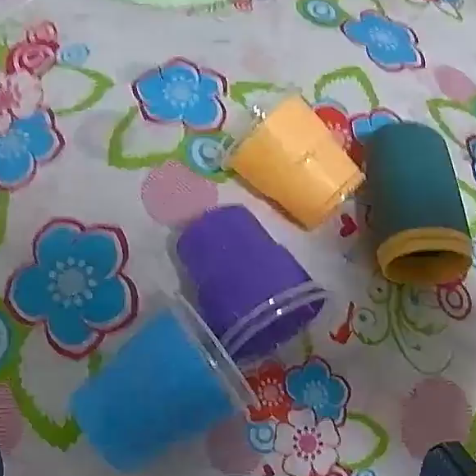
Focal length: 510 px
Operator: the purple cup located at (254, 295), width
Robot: 6 centimetres.
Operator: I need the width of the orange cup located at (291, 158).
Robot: 7 centimetres.
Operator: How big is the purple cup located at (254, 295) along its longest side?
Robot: 9 centimetres.
